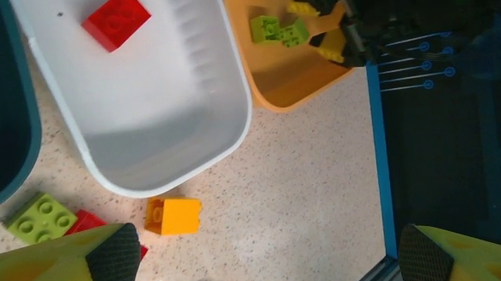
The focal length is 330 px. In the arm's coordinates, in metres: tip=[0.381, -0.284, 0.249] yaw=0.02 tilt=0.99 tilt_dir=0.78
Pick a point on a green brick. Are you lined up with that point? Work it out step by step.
Green brick: pixel (42, 220)
Spot straight below the gripper: (51, 194)
Offset right in the image ~ -0.003 m
Offset up in the image ~ -0.018 m
Image right, in the arm's axes = (cos(yaw), sin(yaw)) = (cos(0.02), sin(0.02)) = (1.000, 0.020)
Image up, in the arm's axes = (-sin(yaw), cos(yaw)) = (-0.020, 1.000)
Move = offset right * image right + offset up * image up = -0.003 * (1.000, 0.020) + (-0.018) * (-0.020, 1.000) = (-0.003, -0.018) m
Goal = tip + move = (0.381, -0.284) + (-0.003, -0.018) = (0.378, -0.302) m
Distance to move = sqrt((-0.003)**2 + (-0.018)**2) = 0.018 m
Lined up (within 0.02 m)? 0.018 < 0.02, so yes
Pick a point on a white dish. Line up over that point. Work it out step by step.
White dish: pixel (156, 108)
Spot straight below the gripper: (51, 194)
Offset right in the image ~ 0.087 m
Offset up in the image ~ 0.076 m
Image right, in the arm's axes = (cos(yaw), sin(yaw)) = (cos(0.02), sin(0.02)) = (1.000, 0.020)
Image up, in the arm's axes = (-sin(yaw), cos(yaw)) = (-0.020, 1.000)
Move = offset right * image right + offset up * image up = 0.087 * (1.000, 0.020) + 0.076 * (-0.020, 1.000) = (0.085, 0.078) m
Goal = tip + move = (0.381, -0.284) + (0.085, 0.078) = (0.466, -0.206) m
Distance to move = sqrt(0.085**2 + 0.078**2) = 0.115 m
Lined up to begin with (within 0.02 m)? 0.115 >= 0.02, so no
